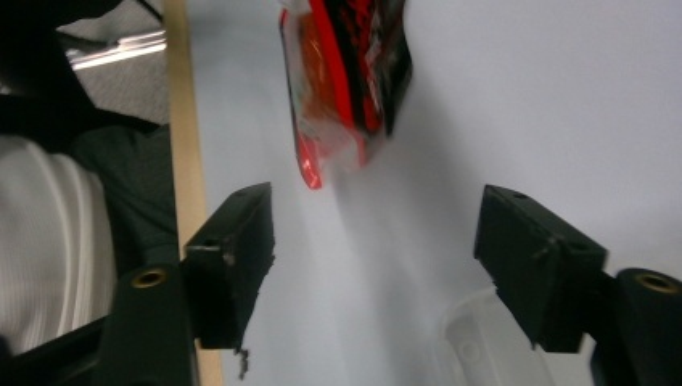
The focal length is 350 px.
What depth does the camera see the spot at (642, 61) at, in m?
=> 0.295 m
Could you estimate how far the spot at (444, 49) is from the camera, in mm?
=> 316 mm
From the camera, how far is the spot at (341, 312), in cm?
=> 22.8 cm
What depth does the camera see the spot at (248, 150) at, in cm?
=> 28.6 cm
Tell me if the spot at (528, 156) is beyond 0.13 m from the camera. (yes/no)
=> yes
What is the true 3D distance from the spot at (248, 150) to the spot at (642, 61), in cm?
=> 34.0 cm
